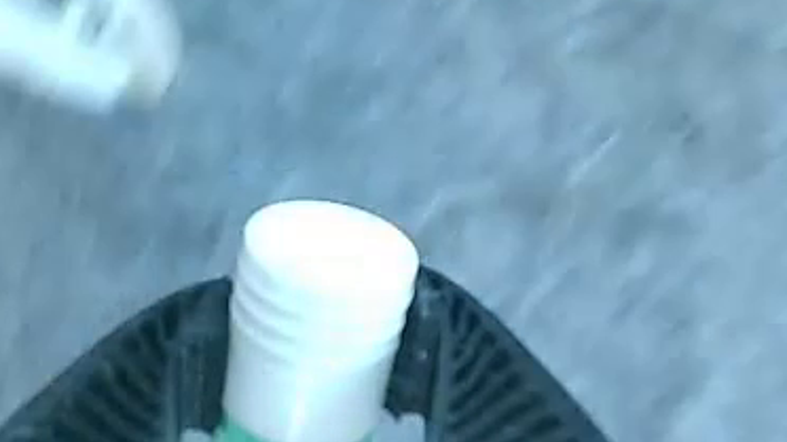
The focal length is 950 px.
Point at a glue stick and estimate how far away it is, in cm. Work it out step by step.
Position in the image: (322, 290)
Opposite edges: (225, 408), (371, 437)
Size in pixels = √((371 − 225)² + (437 − 408)²) = 149 px
Actual size ≈ 1.9 cm
Depth = focal length × actual size ÷ size in pixels = 950 × 1.9 ÷ 149 = 12.1 cm
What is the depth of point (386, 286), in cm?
11.8
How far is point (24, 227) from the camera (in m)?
0.207
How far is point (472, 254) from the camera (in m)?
0.194
